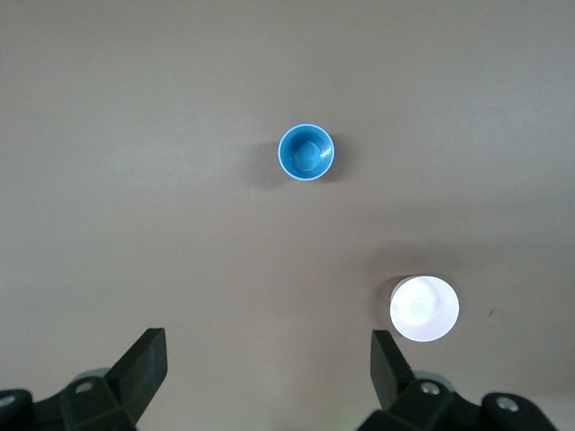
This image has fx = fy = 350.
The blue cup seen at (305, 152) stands 8.0 cm high.
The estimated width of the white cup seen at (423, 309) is 12.1 cm.
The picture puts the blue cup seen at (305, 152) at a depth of 59.1 cm.
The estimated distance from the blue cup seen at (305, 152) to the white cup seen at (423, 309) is 35.8 cm.
